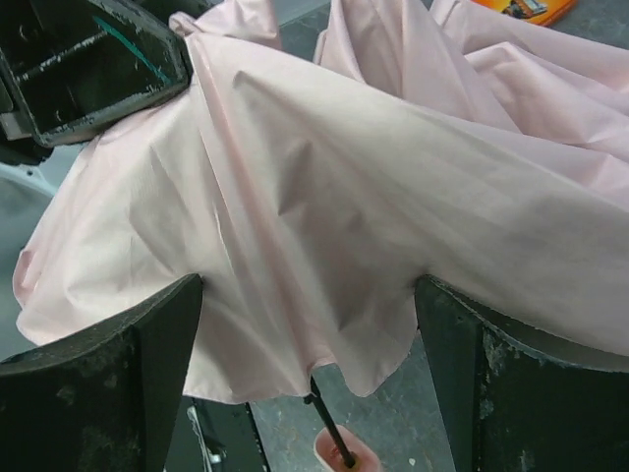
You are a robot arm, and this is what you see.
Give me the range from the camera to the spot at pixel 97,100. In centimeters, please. 14.0 cm
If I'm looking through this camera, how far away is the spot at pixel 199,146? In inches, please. 4.8 in
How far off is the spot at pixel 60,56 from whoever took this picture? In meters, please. 0.138 m
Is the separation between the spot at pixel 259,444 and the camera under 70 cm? yep
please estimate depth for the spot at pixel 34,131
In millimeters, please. 148 mm
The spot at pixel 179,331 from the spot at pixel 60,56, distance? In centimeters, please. 10.9 cm
